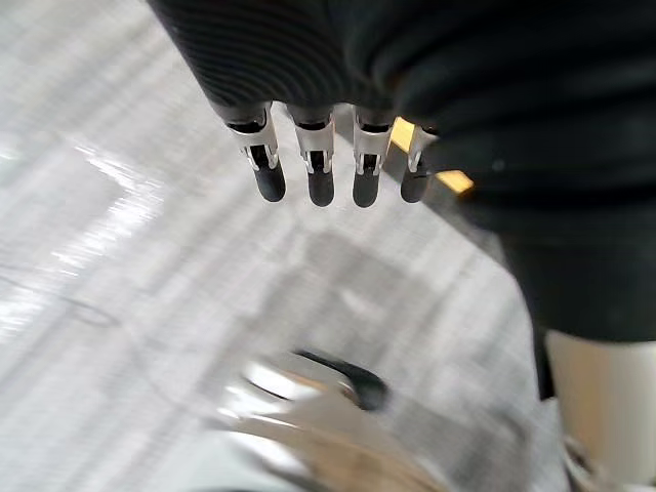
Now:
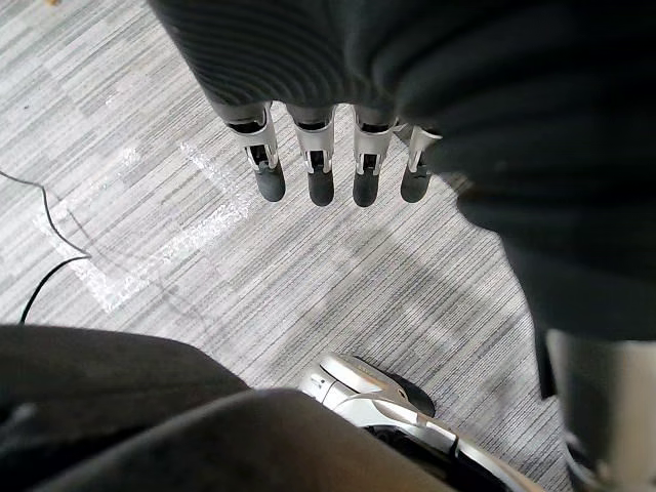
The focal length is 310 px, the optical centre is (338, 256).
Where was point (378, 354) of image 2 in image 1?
[325, 345]
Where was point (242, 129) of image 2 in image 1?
on the gripper
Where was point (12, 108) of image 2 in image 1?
out of view
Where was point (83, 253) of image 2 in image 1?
out of view
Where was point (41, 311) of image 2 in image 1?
out of view
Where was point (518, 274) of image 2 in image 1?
on the gripper
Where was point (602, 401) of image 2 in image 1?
moved
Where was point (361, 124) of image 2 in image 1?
on the gripper
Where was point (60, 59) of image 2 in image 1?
out of view
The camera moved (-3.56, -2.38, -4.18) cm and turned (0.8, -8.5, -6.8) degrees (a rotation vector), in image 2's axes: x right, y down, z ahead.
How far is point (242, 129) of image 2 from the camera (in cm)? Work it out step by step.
Same point in image 1: it moves with the camera, so can't triangulate
Depth ≈ 11.1 cm
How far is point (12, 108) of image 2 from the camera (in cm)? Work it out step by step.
Same point in image 1: out of view, so can't triangulate
Depth ≈ 78.3 cm
